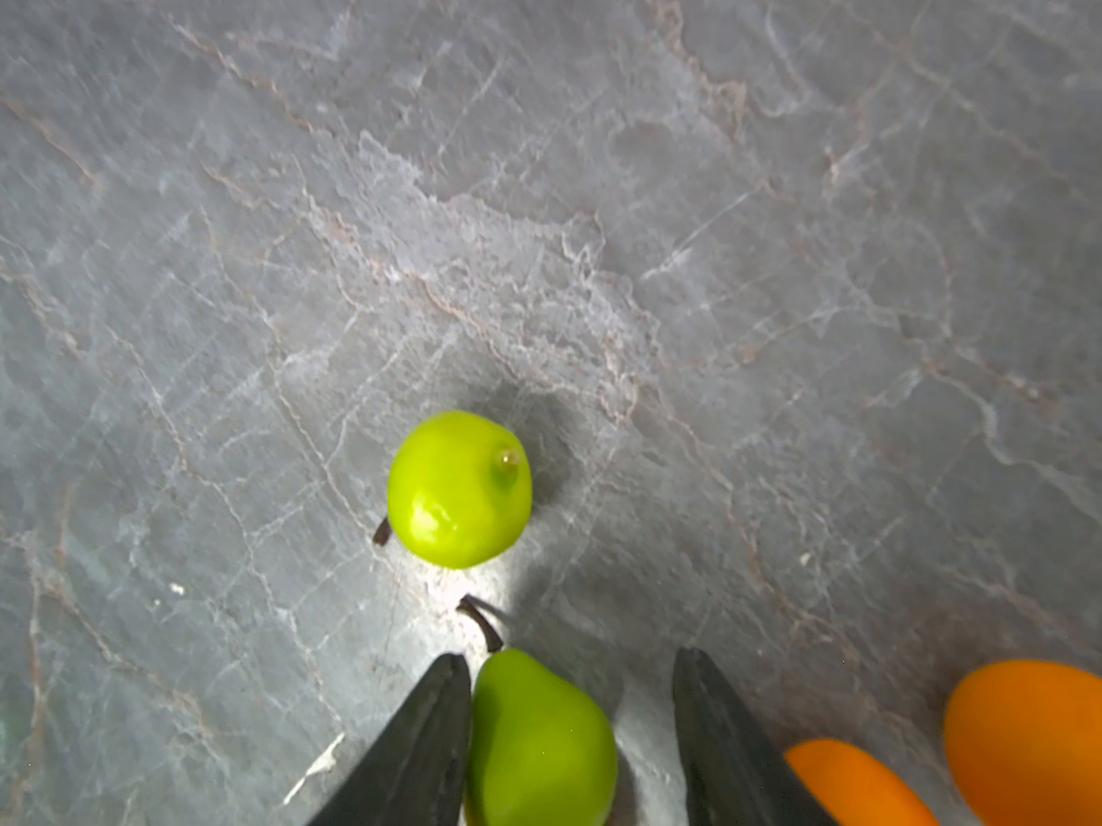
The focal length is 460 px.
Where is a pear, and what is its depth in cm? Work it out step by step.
Pixel: (544, 741)
Edges: (472, 713), (601, 709)
Apparent size = √((601 − 472)² + (713 − 709)²) = 129 px
True size ≈ 2.6 cm
Distance = focal length × true size ÷ apparent size = 460 × 2.6 ÷ 129 = 9.3 cm
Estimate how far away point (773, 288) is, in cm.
10.3
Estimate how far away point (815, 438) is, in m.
0.101
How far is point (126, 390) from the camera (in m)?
0.133
